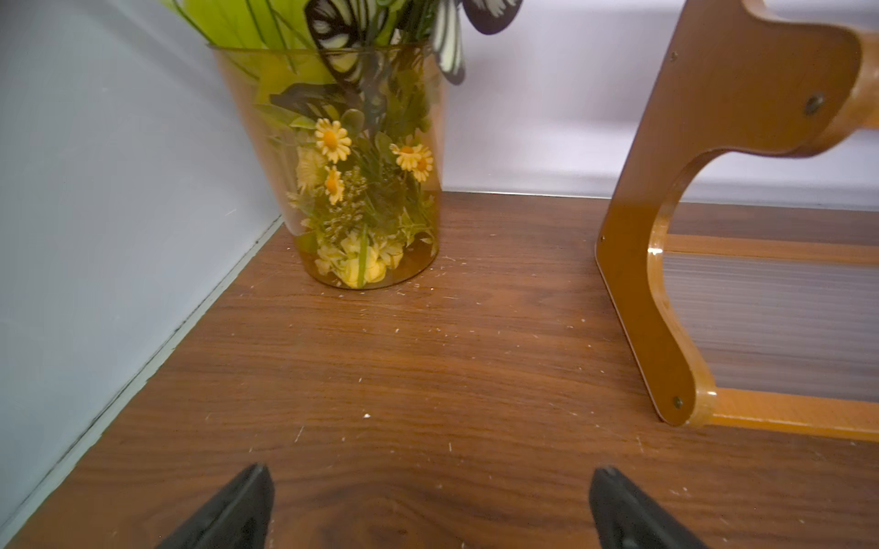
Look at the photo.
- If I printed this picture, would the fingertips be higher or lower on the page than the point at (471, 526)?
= higher
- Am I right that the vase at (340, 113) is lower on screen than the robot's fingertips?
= no
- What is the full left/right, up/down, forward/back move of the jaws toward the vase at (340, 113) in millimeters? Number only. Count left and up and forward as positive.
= (64, 98, 165)
